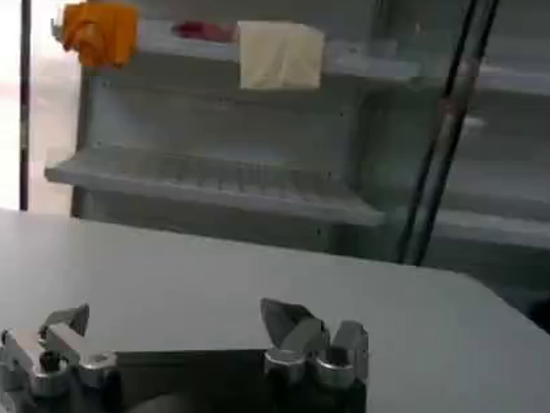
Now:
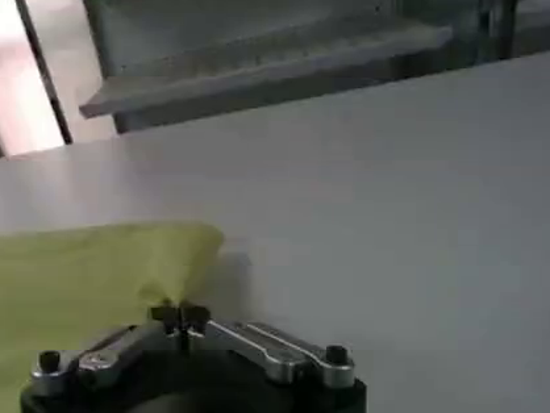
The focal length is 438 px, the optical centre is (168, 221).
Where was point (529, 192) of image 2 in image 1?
[422, 406]
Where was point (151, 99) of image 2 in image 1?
[116, 185]
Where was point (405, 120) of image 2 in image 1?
[336, 297]
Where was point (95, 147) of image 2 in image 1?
[52, 223]
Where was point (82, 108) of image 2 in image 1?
[47, 170]
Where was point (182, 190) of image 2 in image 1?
[127, 301]
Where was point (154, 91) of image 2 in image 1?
[121, 178]
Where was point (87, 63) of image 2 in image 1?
[65, 127]
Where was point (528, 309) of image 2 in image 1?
out of view
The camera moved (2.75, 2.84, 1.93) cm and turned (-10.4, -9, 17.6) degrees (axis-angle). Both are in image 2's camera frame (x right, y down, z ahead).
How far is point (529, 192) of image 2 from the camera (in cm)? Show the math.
Match in image 1: (422, 406)
Lens distortion: too large to triangulate
Estimated depth ≈ 28.0 cm
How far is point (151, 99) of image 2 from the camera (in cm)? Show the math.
Match in image 1: (116, 185)
Lens distortion: small
Corrected for the turn = (116, 185) rotated by (10.4, 9, -17.6) degrees = (163, 112)
Shift in y = 112 − 99 = 13 px
Pixels from centre = 112 − 221 = -109 px
Depth = (focal length × move down − pixels from centre × move ahead) / shift = (438 × 2.84 − (-109) × 1.93) / 13 = (1243.92 − (-210.37)) / 13 = 1454.29 / 13 = 111.9 cm
